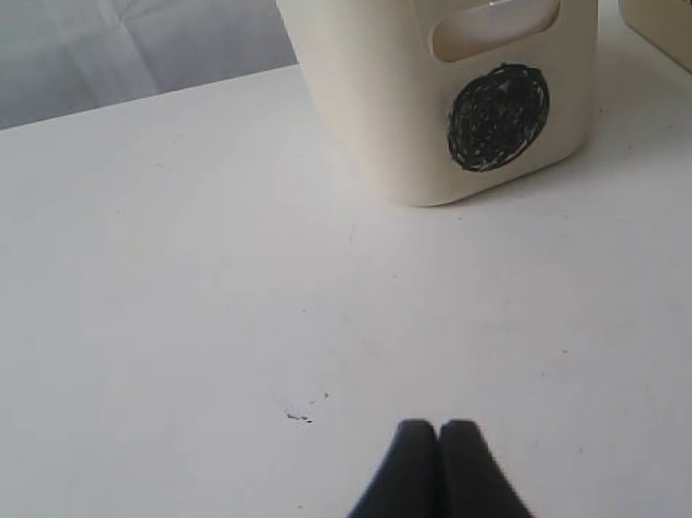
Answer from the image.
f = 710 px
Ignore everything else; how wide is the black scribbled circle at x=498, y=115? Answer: A grasp on the black scribbled circle at x=498, y=115 requires a jaw opening of about 68mm.
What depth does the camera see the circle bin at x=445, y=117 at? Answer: The picture puts the circle bin at x=445, y=117 at a depth of 407mm.
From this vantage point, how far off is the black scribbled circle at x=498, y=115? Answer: The black scribbled circle at x=498, y=115 is at a depth of 419mm.
